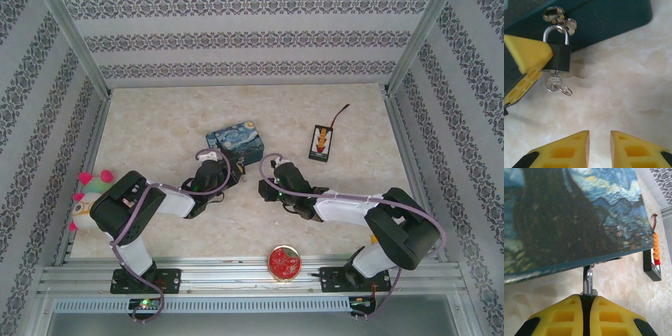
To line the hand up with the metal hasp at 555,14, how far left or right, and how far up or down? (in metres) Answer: Left 0.041 m, then up 0.077 m
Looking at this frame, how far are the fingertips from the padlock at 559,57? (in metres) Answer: 0.084 m
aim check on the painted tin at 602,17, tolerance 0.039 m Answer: No
